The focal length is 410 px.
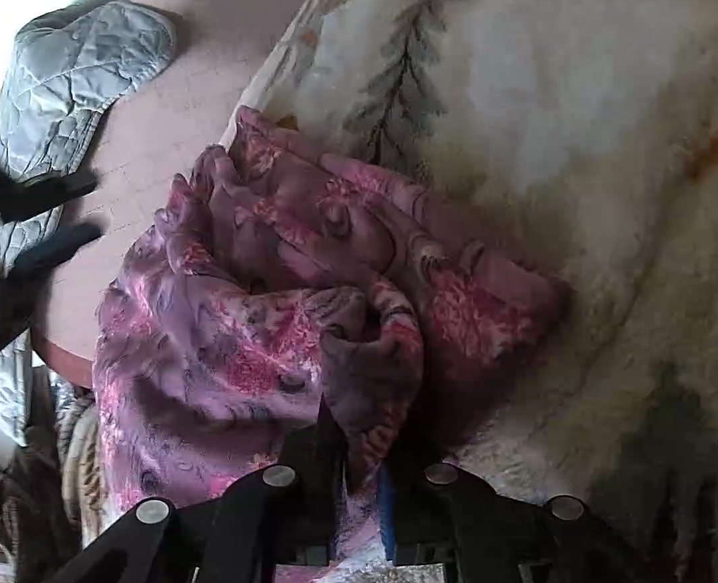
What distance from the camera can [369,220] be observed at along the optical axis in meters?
0.124

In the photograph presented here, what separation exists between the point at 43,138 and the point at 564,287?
44.6cm

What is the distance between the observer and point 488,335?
0.296 ft

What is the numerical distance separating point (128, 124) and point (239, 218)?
1.076ft

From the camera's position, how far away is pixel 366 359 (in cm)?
9.6

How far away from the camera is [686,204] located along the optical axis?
6.4cm

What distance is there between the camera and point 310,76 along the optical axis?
229 millimetres

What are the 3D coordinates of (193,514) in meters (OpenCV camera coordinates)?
(-0.033, 0.045, 0.070)

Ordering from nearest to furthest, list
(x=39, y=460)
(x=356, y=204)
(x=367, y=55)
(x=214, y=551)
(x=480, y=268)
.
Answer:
(x=214, y=551)
(x=480, y=268)
(x=356, y=204)
(x=367, y=55)
(x=39, y=460)

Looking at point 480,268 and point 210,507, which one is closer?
point 210,507

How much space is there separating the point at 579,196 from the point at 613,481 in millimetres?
63

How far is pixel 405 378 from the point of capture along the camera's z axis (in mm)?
96

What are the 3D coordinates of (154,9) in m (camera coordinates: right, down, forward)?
(-0.218, -0.301, 0.323)

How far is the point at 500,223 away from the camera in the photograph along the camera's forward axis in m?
0.103

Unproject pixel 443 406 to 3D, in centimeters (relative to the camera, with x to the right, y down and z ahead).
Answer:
(2.1, 2.8, 9.7)

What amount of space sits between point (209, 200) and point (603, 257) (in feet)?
0.539

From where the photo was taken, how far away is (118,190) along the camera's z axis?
0.399 m

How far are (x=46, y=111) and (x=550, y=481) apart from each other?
1.515 ft

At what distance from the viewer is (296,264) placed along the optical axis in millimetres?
131

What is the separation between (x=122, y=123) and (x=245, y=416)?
39.4cm

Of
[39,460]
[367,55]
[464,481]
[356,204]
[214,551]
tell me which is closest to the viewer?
[214,551]

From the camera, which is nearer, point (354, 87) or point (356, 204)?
point (356, 204)

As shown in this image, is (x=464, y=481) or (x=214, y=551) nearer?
(x=214, y=551)
